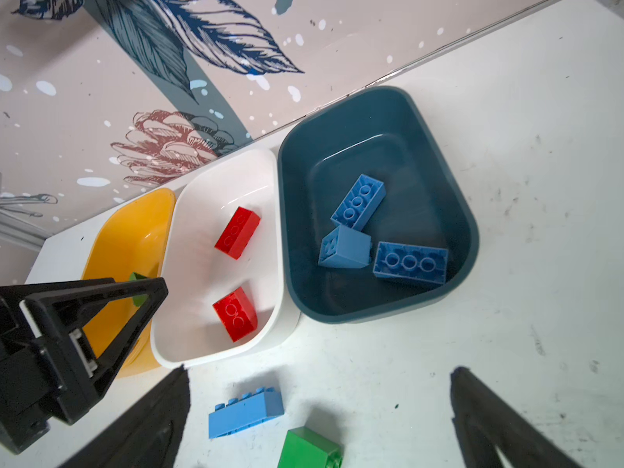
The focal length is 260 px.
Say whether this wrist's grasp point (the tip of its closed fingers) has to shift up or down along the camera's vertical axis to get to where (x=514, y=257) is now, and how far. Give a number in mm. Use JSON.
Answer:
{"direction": "up", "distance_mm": 30}

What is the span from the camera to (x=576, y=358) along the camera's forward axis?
0.188 meters

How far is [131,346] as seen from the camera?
180 mm

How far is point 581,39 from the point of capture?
0.955ft

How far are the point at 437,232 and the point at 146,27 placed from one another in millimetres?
464

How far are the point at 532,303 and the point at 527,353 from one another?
0.126 ft

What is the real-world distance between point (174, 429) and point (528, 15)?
563mm

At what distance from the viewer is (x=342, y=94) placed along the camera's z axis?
455 mm

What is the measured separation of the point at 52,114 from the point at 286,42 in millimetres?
420

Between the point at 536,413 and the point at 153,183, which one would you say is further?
the point at 153,183

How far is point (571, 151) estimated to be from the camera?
0.247 meters

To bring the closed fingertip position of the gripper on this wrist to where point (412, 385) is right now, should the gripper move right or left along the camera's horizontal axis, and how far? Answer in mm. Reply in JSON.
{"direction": "right", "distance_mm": 84}

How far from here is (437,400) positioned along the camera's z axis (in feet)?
0.698

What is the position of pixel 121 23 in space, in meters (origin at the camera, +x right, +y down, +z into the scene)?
(-0.264, -0.273, 0.368)

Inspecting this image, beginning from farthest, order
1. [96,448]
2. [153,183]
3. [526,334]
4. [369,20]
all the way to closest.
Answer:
[153,183] > [369,20] > [526,334] > [96,448]

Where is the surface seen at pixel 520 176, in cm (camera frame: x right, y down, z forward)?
(21.1, -5.5, 25.8)

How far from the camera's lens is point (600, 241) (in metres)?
0.209

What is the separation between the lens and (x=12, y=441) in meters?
0.132

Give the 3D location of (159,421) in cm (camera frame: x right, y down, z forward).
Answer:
(-4.4, 5.1, 7.9)

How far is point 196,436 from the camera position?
28.8 cm

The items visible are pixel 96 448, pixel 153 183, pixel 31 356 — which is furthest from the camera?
pixel 153 183

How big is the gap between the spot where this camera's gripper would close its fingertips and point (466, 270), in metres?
0.142

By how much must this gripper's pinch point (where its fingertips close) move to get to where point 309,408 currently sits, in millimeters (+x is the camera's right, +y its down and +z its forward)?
(-5, 106, 157)

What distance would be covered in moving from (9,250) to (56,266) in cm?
19.1

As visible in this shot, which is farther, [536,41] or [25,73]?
[25,73]

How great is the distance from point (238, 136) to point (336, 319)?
42.2 cm

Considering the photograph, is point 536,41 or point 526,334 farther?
point 536,41
